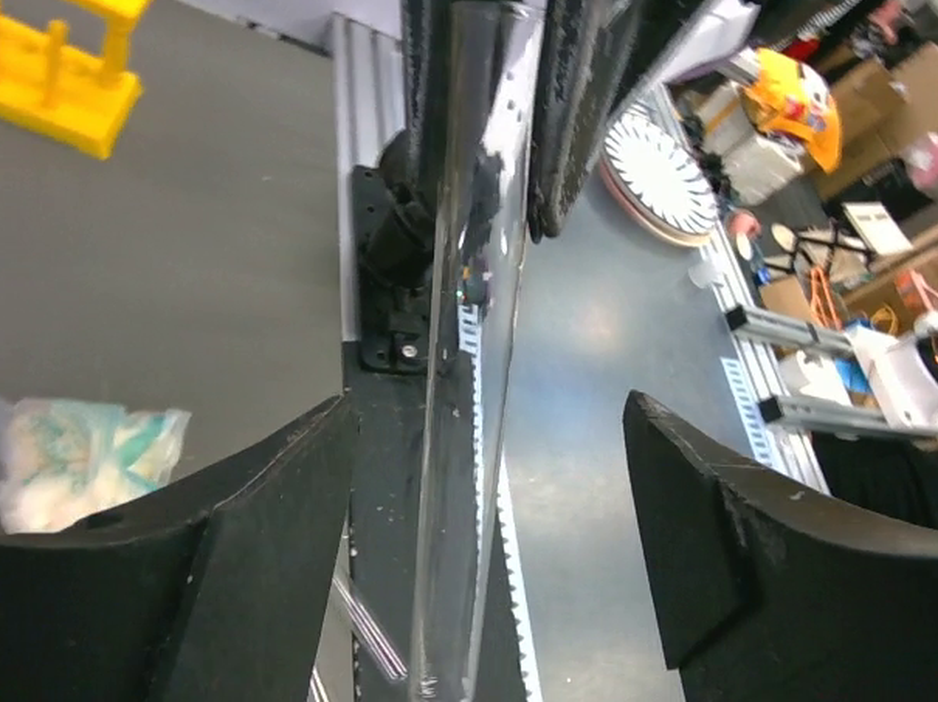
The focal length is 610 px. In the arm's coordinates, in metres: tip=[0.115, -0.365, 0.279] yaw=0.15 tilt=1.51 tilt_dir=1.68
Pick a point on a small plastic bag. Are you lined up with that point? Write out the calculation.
Small plastic bag: pixel (78, 461)
Going straight down, the gripper lands at: (255, 606)
Gap right in the picture ≈ -0.106 m
Gap up in the picture ≈ 0.049 m
Picture right, in the arm's axes = (cos(yaw), sin(yaw)) = (cos(0.15), sin(0.15)) = (0.989, 0.149)
Picture up, in the arm's axes = (-sin(yaw), cos(yaw)) = (-0.149, 0.989)
Move = gap right × picture right + gap up × picture up = -0.106 × (0.989, 0.149) + 0.049 × (-0.149, 0.989) = (-0.112, 0.033) m
Goal = tip + move = (0.115, -0.365) + (-0.112, 0.033) = (0.003, -0.332) m
Distance to move = √((-0.112)² + 0.033²) = 0.117 m
Lined up (within 0.02 m)? 0.117 ≥ 0.02, so no
